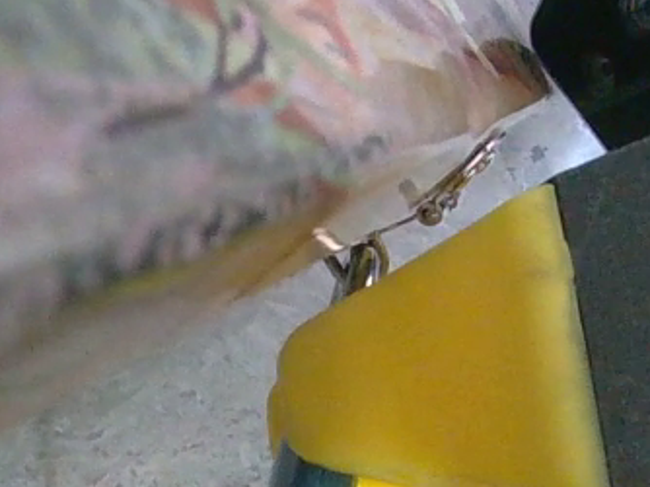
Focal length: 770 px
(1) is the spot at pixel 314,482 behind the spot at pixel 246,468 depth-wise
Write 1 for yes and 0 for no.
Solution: 0
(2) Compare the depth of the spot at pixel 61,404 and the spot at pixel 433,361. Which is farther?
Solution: It would be the spot at pixel 61,404.
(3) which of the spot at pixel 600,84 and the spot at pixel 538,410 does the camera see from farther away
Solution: The spot at pixel 600,84 is more distant.
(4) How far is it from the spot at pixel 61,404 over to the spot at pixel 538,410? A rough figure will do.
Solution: Looks like 10 cm.
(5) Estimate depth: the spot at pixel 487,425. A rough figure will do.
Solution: It's 8 cm away.
